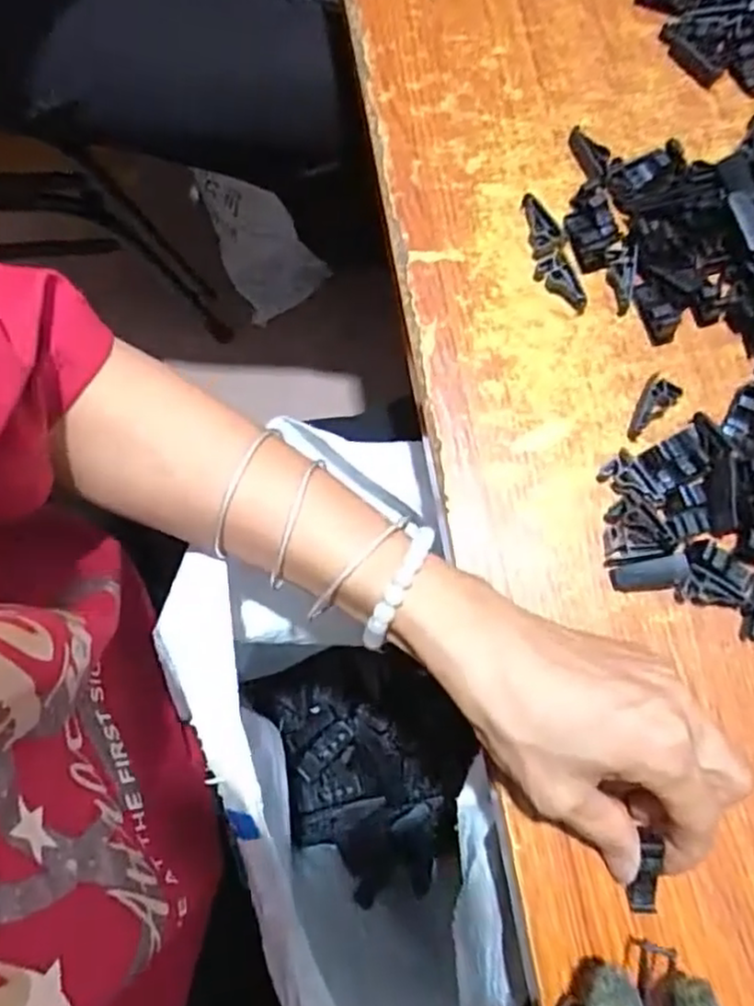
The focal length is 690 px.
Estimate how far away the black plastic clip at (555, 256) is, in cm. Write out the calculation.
Endpoints: (533, 195), (574, 310)
Actual size ≈ 5.9 cm
Size in pixels = √((574 − 533)² + (310 − 195)²) = 122 px
Distance from the camera = focal length × actual size ÷ size in pixels = 690 × 5.9 ÷ 122 = 33.4 cm
